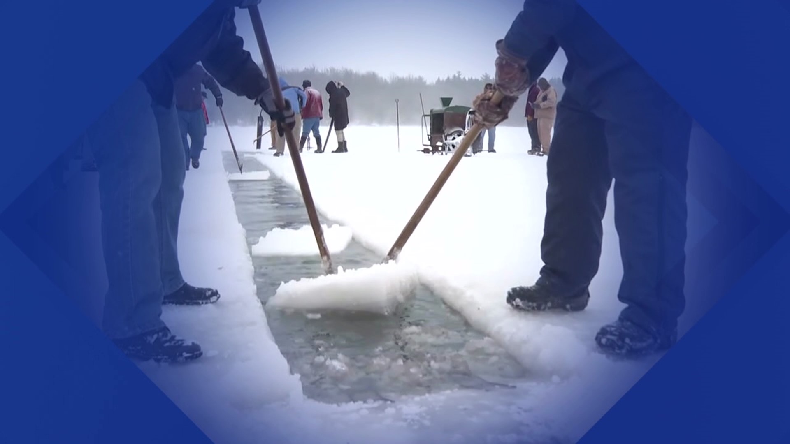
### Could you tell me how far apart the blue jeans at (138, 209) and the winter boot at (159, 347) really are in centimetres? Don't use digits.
Forty-six centimetres.

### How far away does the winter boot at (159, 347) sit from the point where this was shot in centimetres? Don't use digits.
Two hundred fifty-nine centimetres.

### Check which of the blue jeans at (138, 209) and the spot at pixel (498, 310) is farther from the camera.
The spot at pixel (498, 310).

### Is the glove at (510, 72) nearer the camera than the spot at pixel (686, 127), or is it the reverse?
The spot at pixel (686, 127).

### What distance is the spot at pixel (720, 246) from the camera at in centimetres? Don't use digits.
Two hundred sixty-four centimetres.

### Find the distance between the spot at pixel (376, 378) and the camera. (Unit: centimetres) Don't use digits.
Two hundred ninety-five centimetres.

